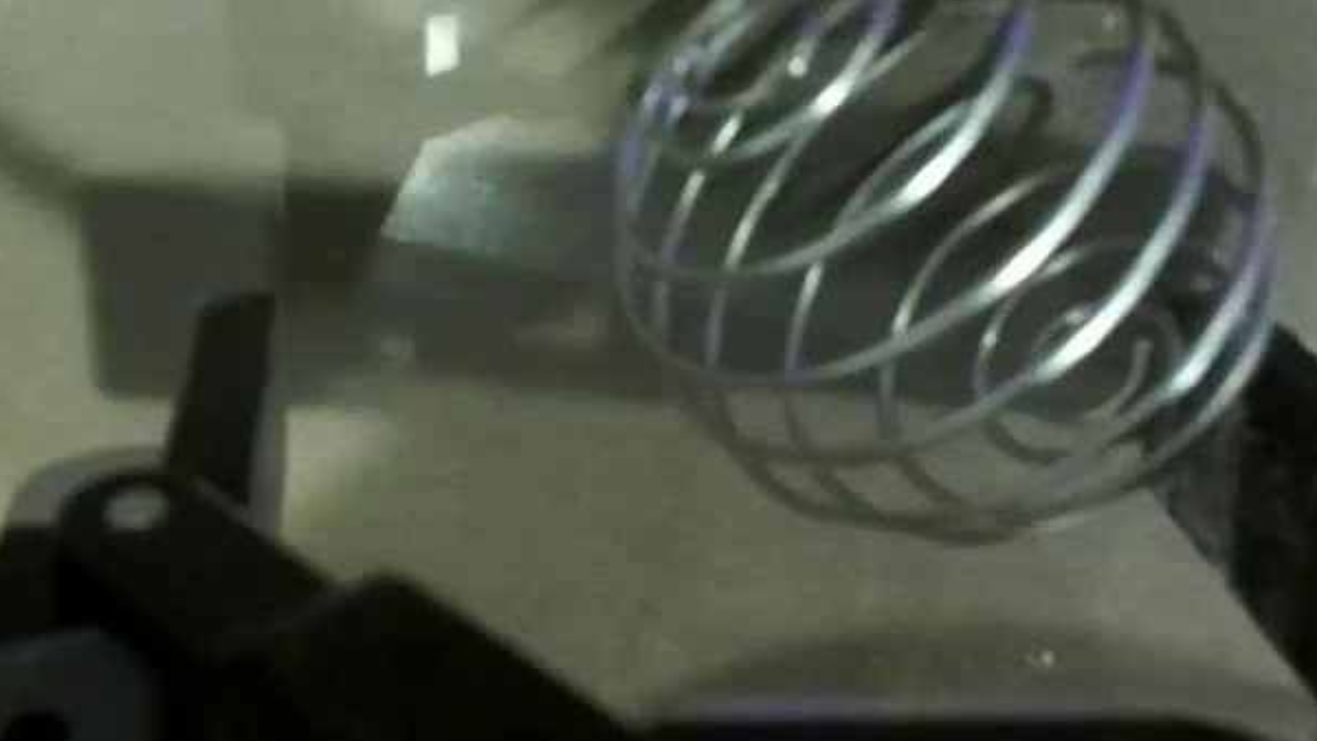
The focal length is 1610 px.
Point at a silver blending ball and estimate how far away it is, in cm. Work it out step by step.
Location: (948, 207)
Edge pixels: (692, 410), (1192, 49)
Size in pixels = sqrt((1192 - 692)**2 + (410 - 49)**2) = 617 px
Physical size ~ 6.2 cm
Distance from the camera = focal length * physical size / size in pixels = 1610 * 6.2 / 617 = 16.2 cm
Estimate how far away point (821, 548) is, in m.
0.184
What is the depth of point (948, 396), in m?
0.173
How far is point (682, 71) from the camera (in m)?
0.161
